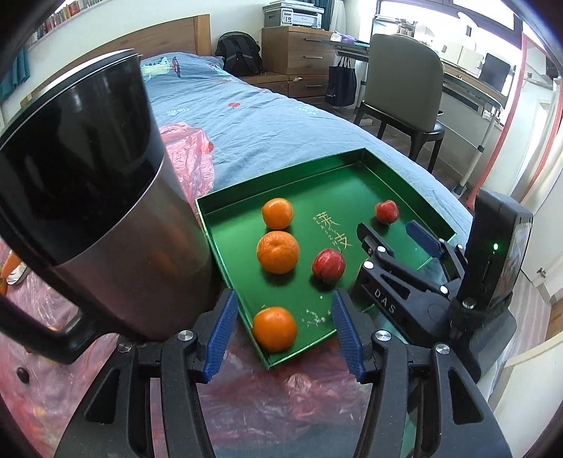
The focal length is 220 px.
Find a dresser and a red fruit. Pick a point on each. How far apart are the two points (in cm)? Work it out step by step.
Dresser: at (296, 59), depth ≈ 120.1 cm
Red fruit: at (329, 264), depth ≈ 21.4 cm
Difference in the image plane ≈ 134.8 cm
Depth difference = 120.1 - 21.4 = 98.7 cm
Total distance = √(difference in the image plane² + depth difference²) = √(134.8² + 98.7²) = 167.1 cm
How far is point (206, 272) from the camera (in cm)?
19.5
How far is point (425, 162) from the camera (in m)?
1.328
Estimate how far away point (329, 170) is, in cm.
34.5
